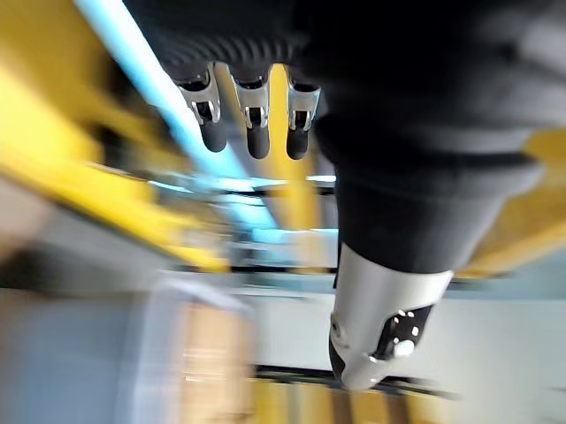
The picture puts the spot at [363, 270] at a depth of 117 millimeters.
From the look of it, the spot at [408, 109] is 60 millimeters from the camera.
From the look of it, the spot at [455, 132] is 60 millimeters from the camera.
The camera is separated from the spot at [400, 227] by 80 millimeters.
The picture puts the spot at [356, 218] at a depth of 86 millimeters.
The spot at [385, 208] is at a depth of 75 millimeters.
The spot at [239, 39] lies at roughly 61 millimeters from the camera.
